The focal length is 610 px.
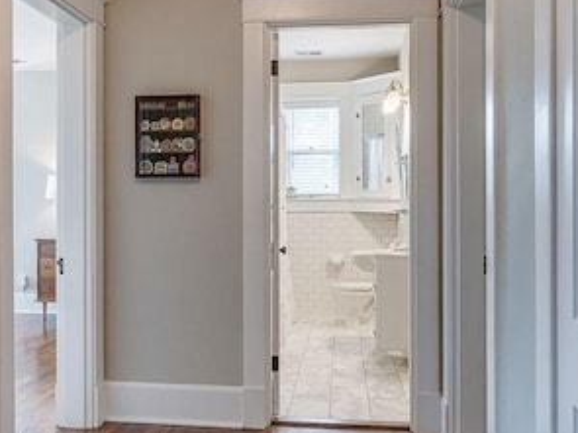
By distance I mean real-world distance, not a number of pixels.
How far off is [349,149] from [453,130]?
11.0 ft

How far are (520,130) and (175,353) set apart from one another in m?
2.17

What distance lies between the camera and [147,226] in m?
3.22

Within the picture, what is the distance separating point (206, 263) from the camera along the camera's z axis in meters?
3.19

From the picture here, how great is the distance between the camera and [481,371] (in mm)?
2851

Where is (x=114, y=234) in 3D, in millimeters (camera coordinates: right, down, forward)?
(-937, 94, 3235)

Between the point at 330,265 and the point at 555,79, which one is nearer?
the point at 555,79

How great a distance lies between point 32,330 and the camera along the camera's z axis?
5.71 meters

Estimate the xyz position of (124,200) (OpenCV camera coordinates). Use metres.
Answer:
(-0.88, -0.08, 3.23)

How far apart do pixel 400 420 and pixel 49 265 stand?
3701 mm

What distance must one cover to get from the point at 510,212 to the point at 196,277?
1801 mm

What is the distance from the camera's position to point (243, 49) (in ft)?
10.3

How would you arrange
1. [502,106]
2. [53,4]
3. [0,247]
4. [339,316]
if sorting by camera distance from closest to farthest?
[502,106], [0,247], [53,4], [339,316]

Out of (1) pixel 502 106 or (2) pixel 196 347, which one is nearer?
(1) pixel 502 106

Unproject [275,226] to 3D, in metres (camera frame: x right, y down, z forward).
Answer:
(-0.08, 0.05, 3.33)

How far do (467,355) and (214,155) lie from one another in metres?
1.58

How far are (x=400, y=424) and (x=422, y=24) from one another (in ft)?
6.73

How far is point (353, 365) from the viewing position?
14.6 feet

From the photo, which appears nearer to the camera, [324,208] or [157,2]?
[157,2]

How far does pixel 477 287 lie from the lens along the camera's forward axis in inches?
111

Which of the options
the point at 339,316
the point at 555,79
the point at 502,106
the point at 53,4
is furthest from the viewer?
the point at 339,316

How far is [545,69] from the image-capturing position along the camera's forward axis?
4.58 feet

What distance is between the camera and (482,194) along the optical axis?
2804 millimetres
